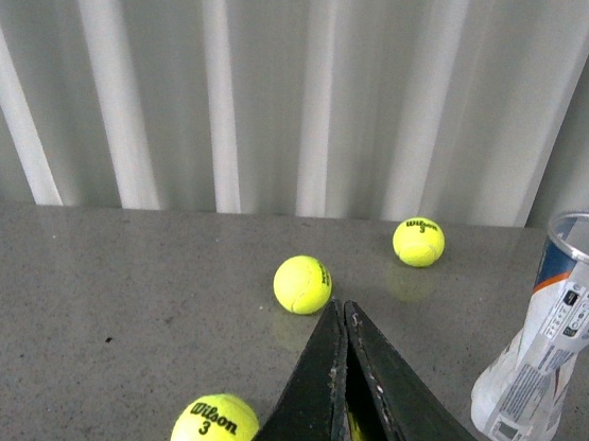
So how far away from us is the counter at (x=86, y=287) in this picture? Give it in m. 0.519 metres
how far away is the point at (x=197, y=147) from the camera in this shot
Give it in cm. 67.3 centimetres
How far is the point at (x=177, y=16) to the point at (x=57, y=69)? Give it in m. 0.193 metres
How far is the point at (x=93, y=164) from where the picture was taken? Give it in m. 0.690 metres
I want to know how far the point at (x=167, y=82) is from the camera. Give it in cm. 61.8 centimetres
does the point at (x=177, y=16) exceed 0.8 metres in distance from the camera no
